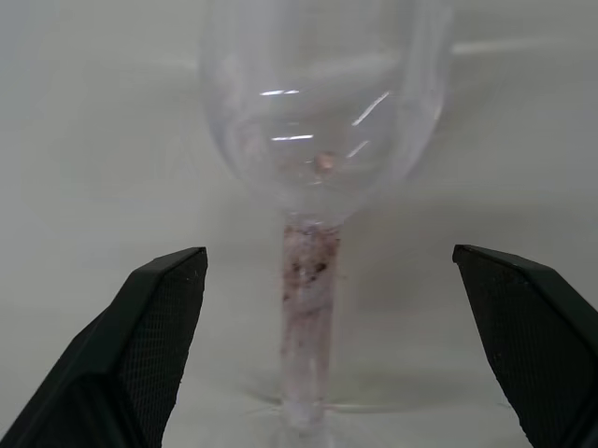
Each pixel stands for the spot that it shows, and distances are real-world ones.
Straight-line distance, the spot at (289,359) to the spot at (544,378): 0.075 meters.
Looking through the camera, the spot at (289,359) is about 0.123 meters away.
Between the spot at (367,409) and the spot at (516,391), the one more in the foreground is the spot at (516,391).
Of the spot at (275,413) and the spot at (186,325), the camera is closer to the spot at (186,325).
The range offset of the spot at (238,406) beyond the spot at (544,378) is 0.080 meters.
